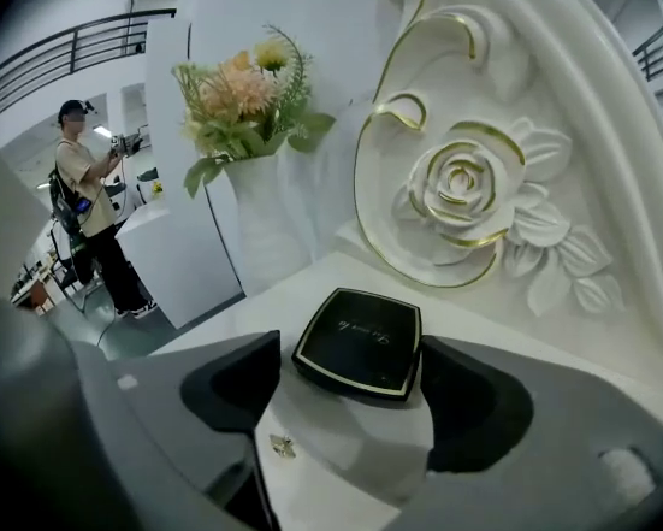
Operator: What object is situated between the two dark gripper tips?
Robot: A black case with gold trim
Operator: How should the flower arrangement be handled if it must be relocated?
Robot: Hold the white vase steadily around its body and keep it upright, without pulling on the flowers.
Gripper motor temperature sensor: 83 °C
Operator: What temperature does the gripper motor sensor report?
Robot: The gripper motor sensor reports a temperature of 83 °C.
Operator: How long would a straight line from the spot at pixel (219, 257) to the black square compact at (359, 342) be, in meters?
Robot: 1.371 meters.
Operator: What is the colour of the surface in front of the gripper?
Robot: White
